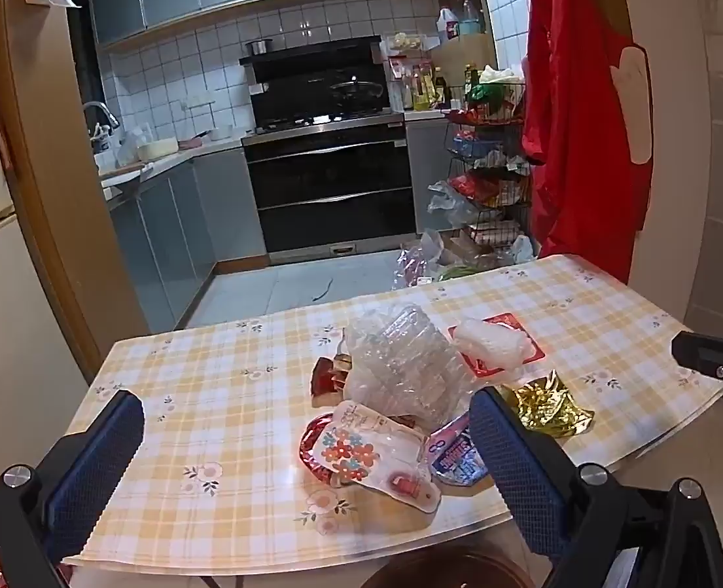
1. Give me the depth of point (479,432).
0.11 m.
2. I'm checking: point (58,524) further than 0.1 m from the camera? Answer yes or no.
No.
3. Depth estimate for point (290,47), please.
2.28 m.
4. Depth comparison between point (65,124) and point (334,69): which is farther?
Point (334,69).
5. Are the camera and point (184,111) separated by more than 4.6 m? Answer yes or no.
No.
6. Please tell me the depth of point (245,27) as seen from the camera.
2.19 m.
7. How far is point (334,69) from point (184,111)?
1.10 m.
